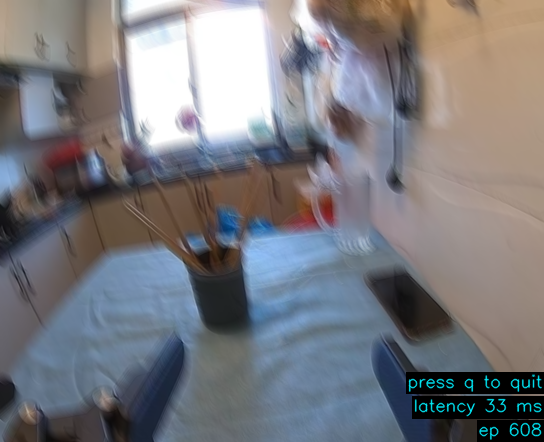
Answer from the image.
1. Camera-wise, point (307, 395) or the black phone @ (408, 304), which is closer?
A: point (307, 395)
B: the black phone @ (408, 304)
A: point (307, 395)
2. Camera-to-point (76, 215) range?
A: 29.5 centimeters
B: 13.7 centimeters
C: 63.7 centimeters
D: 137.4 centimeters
D: 137.4 centimeters
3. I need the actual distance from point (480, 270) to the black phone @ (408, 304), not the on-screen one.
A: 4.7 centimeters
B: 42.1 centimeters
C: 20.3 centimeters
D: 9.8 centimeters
C: 20.3 centimeters
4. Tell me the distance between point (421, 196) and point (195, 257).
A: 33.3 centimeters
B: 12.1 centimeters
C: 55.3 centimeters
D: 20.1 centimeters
C: 55.3 centimeters
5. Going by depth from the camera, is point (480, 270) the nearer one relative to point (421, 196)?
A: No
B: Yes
B: Yes
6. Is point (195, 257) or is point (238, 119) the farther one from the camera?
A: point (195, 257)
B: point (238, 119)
B: point (238, 119)
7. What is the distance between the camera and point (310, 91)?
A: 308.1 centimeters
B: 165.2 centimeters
B: 165.2 centimeters
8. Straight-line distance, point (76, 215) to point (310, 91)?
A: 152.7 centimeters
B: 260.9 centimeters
A: 152.7 centimeters
